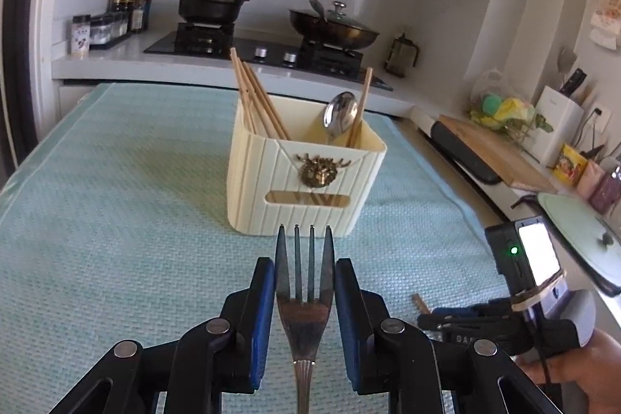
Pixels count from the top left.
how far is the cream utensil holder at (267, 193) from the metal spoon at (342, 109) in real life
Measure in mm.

162 millimeters

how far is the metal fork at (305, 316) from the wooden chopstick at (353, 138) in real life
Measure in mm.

305 millimeters

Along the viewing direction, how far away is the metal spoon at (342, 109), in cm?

40.0 centimeters

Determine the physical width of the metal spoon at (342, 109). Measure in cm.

5.5 centimeters

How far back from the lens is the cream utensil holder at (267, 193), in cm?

32.2 centimeters

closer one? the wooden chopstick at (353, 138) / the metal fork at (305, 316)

the metal fork

